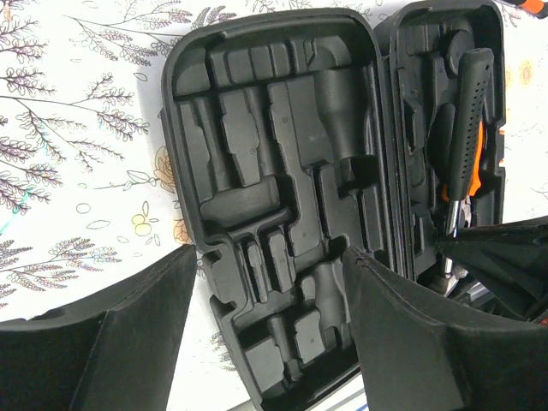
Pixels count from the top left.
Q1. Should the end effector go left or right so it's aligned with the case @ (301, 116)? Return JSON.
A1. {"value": "right"}

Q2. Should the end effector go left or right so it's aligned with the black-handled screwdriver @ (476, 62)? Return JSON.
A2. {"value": "right"}

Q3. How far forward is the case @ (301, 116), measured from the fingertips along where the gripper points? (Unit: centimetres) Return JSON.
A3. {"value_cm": 9.6}

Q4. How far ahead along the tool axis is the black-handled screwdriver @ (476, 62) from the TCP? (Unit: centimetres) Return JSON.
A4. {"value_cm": 13.9}

